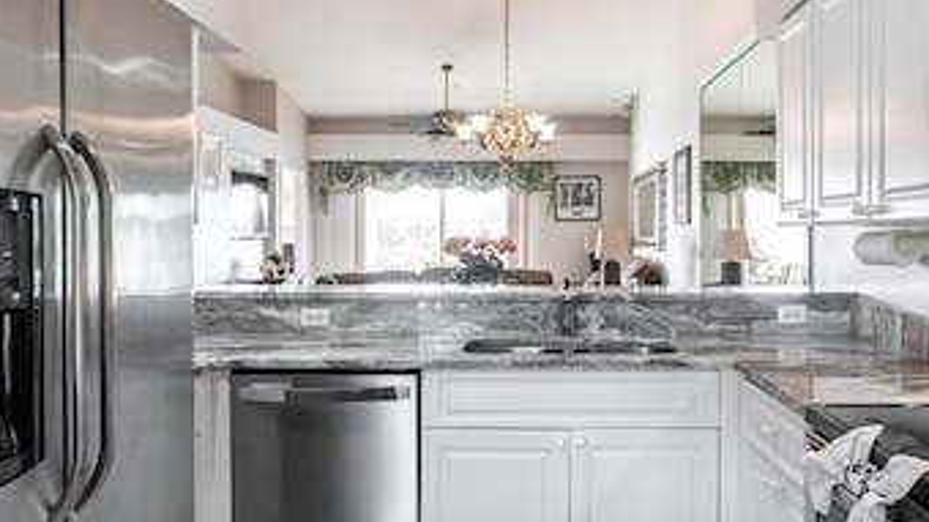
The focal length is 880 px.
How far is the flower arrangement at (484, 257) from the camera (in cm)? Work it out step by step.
Edges: (444, 248), (516, 249)
True size: about 32.5 cm
Size in the image = sqrt((516 - 444)^2 + (249 - 248)^2) = 72 px
Depth = focal length * true size / size in the image = 880 * 32.5 / 72 = 397.2 cm
